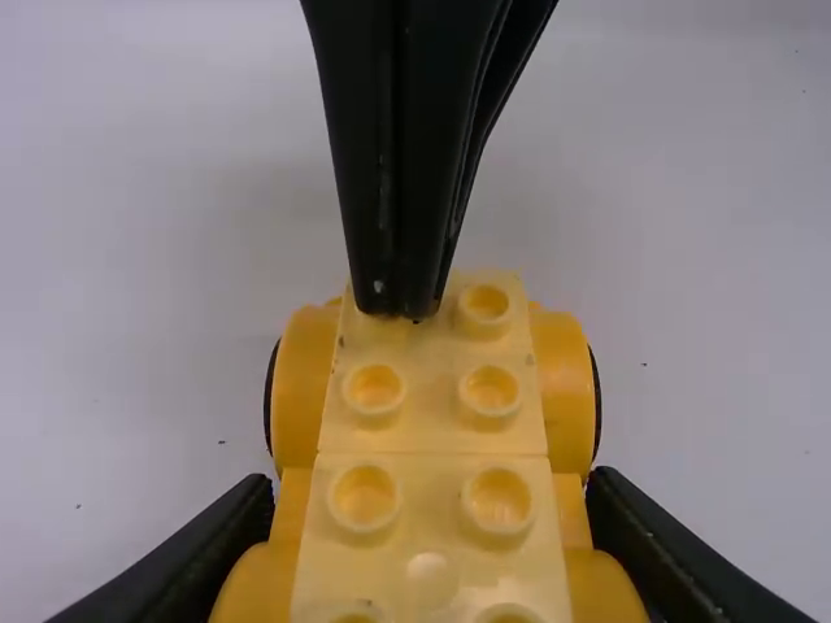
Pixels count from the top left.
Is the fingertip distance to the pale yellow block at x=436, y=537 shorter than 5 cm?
yep
